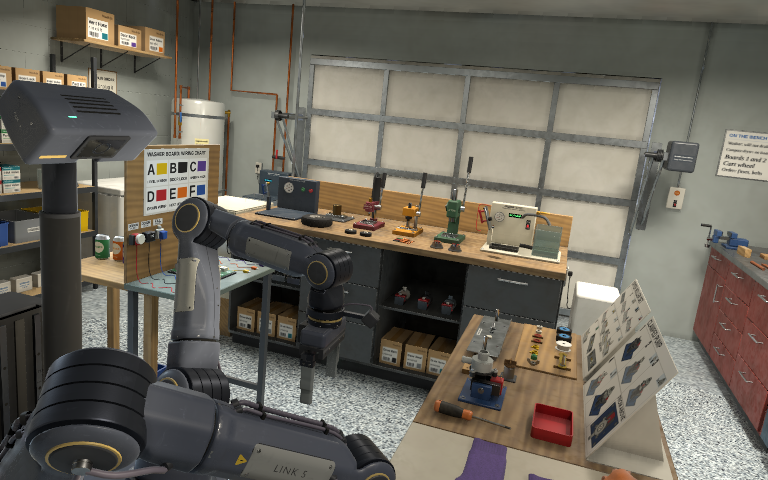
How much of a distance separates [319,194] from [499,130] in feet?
6.046

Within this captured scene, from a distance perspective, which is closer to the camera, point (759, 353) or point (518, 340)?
point (518, 340)

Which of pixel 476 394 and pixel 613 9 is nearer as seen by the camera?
pixel 476 394

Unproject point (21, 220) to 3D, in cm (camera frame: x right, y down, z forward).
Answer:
(-276.4, -14.9, 425.4)

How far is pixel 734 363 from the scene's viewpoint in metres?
3.661

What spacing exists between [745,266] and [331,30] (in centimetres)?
404.8

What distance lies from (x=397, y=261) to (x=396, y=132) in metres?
2.068

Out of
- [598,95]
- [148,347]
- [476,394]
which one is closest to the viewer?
[476,394]

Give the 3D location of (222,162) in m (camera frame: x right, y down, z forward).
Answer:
(-1.666, -0.799, 5.756)

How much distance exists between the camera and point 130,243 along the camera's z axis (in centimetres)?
220.9

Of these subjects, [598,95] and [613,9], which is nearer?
[613,9]

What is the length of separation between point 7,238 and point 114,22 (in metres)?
2.207

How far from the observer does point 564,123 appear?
487.5cm

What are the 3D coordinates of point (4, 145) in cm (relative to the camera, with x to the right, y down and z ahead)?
(-250.8, -62.5, 368.8)

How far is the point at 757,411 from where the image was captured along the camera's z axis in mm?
3164

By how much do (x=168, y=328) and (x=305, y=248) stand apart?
11.022 feet

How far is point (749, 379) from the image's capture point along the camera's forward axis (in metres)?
3.361

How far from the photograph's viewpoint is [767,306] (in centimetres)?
327.5

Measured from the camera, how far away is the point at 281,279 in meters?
3.685

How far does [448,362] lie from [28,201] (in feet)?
13.315

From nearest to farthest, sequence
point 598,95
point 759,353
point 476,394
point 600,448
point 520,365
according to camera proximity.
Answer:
1. point 600,448
2. point 476,394
3. point 520,365
4. point 759,353
5. point 598,95

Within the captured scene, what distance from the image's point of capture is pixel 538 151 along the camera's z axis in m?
4.982

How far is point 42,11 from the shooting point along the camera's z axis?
168.25 inches
